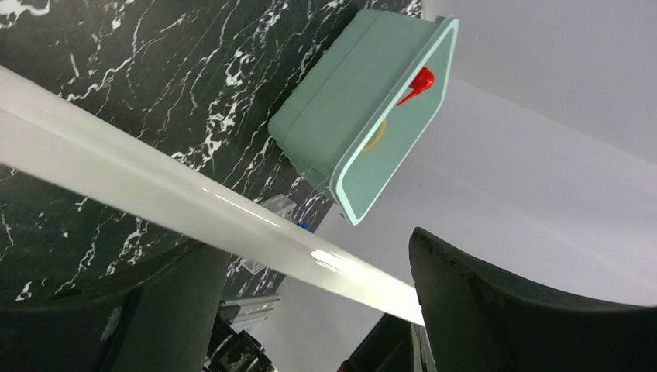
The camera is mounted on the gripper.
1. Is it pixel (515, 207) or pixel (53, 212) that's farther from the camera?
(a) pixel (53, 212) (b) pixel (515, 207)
b
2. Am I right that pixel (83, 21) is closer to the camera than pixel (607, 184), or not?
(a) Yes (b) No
a
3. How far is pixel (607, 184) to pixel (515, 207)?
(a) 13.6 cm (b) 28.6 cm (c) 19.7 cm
c
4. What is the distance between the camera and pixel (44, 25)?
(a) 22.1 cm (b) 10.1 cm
a
